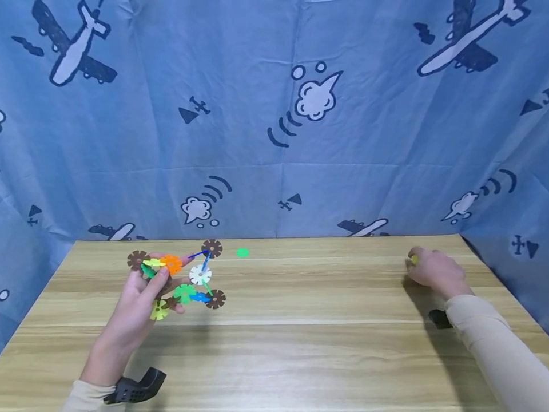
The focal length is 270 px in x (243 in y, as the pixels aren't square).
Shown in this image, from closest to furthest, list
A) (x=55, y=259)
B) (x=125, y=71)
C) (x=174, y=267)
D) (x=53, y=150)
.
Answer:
(x=174, y=267)
(x=125, y=71)
(x=53, y=150)
(x=55, y=259)

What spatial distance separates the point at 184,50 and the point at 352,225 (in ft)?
1.806

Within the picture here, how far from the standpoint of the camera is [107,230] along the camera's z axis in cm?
65.4

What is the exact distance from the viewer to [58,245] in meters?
0.669

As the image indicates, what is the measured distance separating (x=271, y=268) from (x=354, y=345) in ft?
0.751

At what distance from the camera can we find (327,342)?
51.2cm

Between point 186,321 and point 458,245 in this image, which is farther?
point 458,245

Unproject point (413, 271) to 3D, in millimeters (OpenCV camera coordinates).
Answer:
(276, 145, 584)

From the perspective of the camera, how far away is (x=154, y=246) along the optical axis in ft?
2.245

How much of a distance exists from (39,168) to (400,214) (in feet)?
2.708

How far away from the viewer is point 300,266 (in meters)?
0.647

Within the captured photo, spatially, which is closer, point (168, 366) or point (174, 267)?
point (174, 267)

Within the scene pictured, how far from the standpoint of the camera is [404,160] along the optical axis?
595mm

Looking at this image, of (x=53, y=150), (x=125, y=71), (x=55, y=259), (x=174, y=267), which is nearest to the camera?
(x=174, y=267)

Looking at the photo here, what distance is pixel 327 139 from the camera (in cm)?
55.4

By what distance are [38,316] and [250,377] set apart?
0.442 meters

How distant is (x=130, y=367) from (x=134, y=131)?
478mm

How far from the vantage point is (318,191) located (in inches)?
25.02

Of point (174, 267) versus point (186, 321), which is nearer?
point (174, 267)

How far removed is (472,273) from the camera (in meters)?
0.650

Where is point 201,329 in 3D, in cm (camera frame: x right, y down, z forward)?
(-14.2, 26.6, 52.0)

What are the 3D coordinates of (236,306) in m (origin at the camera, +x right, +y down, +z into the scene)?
(-0.079, 0.230, 0.558)

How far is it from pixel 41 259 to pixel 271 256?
21.88 inches
